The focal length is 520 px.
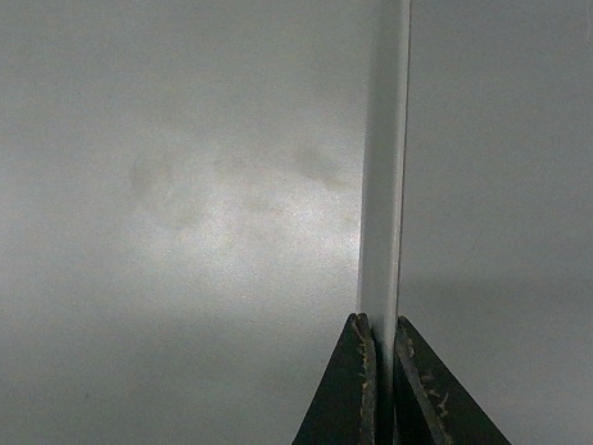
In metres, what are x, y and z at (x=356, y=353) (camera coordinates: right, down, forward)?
(0.010, 0.021, 0.084)

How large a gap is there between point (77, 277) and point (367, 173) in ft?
0.24

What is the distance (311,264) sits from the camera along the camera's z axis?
0.368ft

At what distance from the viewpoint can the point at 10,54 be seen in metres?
0.15

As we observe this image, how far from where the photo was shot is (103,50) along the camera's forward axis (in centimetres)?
13.7

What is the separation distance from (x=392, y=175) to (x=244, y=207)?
0.04 meters

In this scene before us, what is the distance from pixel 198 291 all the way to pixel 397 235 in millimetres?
49

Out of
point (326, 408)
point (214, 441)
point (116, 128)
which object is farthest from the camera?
point (116, 128)

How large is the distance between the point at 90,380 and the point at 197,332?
2.8cm

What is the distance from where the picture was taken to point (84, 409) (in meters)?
0.12

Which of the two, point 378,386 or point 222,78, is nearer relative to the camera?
point 378,386

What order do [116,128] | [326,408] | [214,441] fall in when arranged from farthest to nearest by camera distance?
[116,128], [214,441], [326,408]

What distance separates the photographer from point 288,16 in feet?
0.42

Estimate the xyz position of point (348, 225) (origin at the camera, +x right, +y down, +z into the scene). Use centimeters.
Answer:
(1.1, 0.0, 11.2)

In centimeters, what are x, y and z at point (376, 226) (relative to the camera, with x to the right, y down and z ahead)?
(1.6, 0.1, 9.9)

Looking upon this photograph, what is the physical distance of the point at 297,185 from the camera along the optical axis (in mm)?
117

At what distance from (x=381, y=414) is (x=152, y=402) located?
0.06 m

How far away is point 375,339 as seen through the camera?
0.303 feet

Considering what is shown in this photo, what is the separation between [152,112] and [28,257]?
47 millimetres

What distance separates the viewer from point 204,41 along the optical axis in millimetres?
131

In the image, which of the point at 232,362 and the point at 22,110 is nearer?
the point at 232,362

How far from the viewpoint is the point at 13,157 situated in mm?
138

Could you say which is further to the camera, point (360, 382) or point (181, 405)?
point (181, 405)
